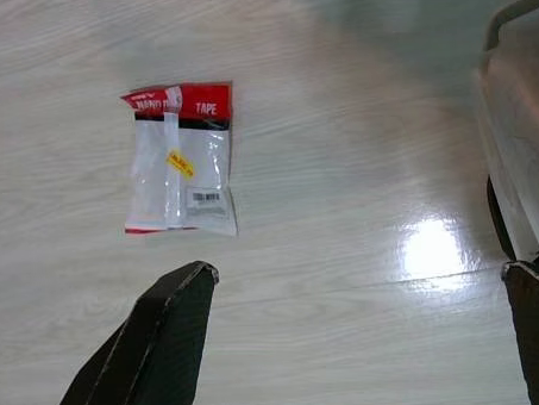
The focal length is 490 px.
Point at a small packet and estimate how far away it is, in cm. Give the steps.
Pixel: (181, 162)
Edge pixels: (177, 85), (180, 228)
Size in the image = √((180 - 177)² + (228 - 85)²) = 143 px
Real size ≈ 15.5 cm
Distance from the camera = focal length · real size / size in the image = 490 · 15.5 / 143 = 53.1 cm
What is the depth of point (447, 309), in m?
0.532
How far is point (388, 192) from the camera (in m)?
0.509
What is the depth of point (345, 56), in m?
0.481
